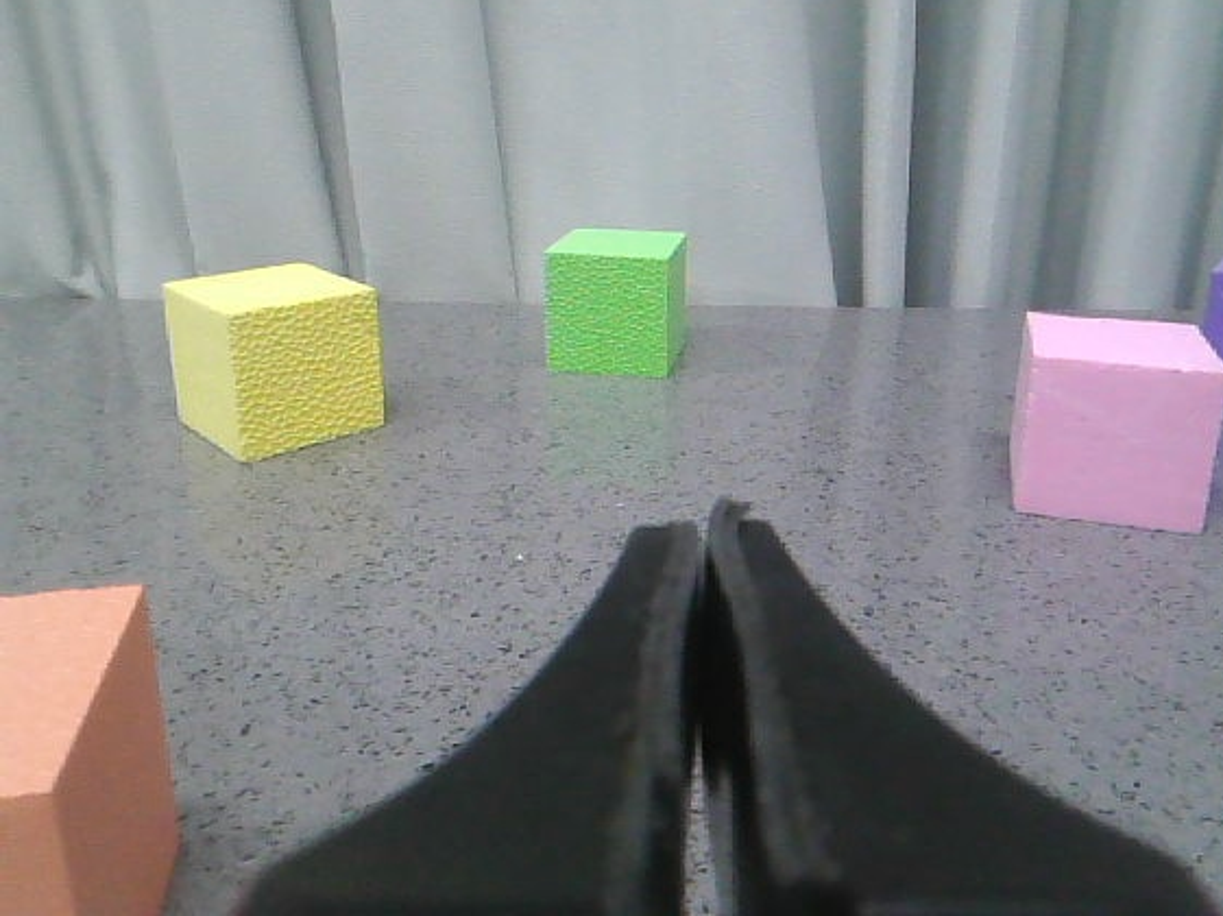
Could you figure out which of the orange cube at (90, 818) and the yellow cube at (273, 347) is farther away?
yellow cube

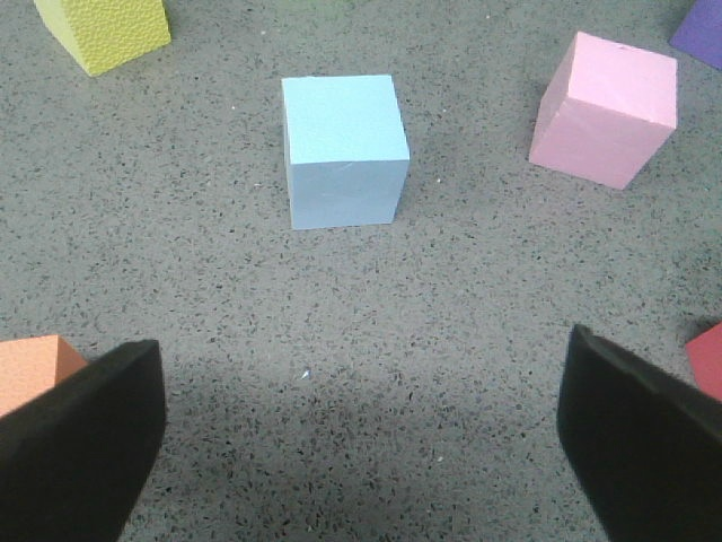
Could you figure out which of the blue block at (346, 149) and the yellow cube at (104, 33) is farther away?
yellow cube

